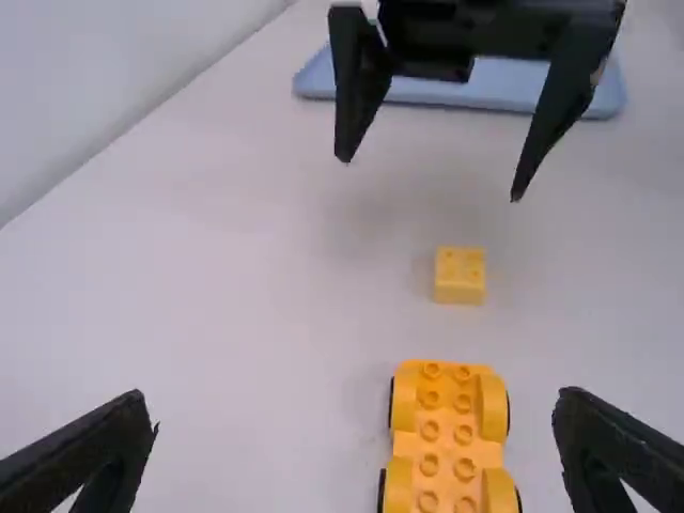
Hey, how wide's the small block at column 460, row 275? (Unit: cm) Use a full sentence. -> The span of the small block at column 460, row 275 from edge to edge is 3.3 cm.
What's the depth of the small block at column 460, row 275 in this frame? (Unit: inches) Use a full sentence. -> The distance from the camera to the small block at column 460, row 275 is 10.8 in.
